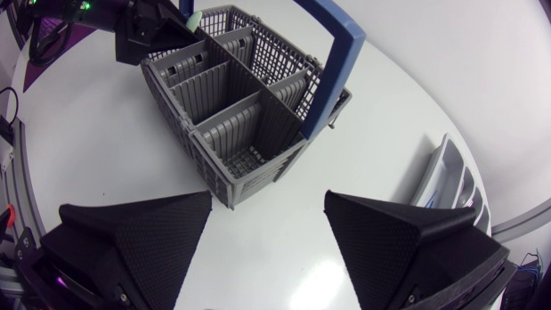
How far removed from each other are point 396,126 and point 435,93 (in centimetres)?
31.2

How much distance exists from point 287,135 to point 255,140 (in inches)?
2.39

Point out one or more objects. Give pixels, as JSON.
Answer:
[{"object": "grey drawer organizer", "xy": [448, 186]}]

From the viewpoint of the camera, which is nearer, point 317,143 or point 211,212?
point 211,212

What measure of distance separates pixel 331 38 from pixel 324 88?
429 millimetres

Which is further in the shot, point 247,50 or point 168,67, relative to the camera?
point 247,50

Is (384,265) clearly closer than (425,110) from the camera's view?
Yes

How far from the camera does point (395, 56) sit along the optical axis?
497 mm

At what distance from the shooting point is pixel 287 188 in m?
0.26

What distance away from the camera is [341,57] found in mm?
111

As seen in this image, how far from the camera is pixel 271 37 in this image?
232 mm

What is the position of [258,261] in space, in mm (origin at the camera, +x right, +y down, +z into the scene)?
(-19, 126, 215)

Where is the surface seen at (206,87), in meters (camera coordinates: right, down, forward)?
(-0.078, -0.075, 0.210)

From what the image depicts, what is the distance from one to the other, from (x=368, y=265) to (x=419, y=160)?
15.23 inches

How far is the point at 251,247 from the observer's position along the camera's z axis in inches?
8.69

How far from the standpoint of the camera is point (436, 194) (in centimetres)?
31.8

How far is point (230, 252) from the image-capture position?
0.21 m

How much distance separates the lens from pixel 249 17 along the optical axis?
22.8cm
